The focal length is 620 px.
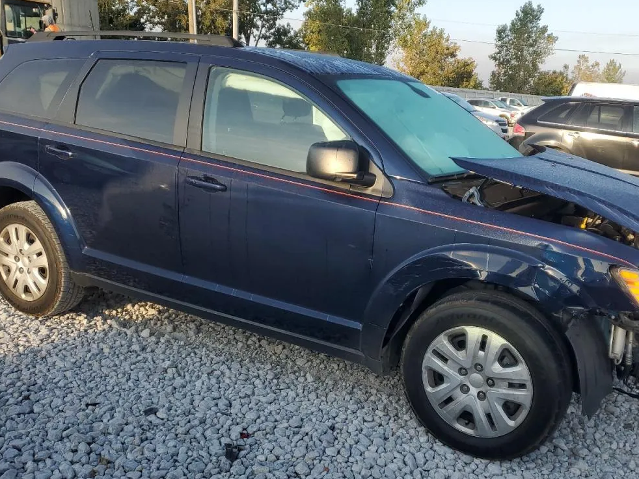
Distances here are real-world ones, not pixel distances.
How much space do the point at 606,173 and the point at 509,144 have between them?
73 cm

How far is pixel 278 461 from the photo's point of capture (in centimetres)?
305

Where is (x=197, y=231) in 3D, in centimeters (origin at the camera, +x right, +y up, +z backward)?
(-71, 5, -367)

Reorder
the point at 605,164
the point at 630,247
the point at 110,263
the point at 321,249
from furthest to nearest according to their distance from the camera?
the point at 605,164 > the point at 110,263 > the point at 321,249 > the point at 630,247

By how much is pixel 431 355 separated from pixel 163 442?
1431 mm

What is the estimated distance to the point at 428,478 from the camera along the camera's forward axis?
9.71 ft

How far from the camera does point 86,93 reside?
4164mm

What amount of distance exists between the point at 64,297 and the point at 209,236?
1406 millimetres

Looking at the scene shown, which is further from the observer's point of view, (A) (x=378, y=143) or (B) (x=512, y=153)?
(B) (x=512, y=153)

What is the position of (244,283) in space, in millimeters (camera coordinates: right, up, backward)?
(-430, -252, -3603)

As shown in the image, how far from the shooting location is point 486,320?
2899 mm

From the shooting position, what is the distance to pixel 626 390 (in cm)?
314

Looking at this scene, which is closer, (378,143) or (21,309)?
(378,143)

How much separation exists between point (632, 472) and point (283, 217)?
224 cm

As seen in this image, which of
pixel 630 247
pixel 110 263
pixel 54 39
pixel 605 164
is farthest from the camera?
pixel 605 164

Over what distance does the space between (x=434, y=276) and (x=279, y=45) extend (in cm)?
4502

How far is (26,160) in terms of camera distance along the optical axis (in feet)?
14.1

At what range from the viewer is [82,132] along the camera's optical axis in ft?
13.4

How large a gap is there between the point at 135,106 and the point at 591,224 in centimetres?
279

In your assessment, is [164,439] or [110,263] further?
[110,263]

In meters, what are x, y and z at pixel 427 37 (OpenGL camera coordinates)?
(7.81, 14.52, -45.09)

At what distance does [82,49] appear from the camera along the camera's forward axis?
430 centimetres

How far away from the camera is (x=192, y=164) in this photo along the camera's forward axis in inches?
144
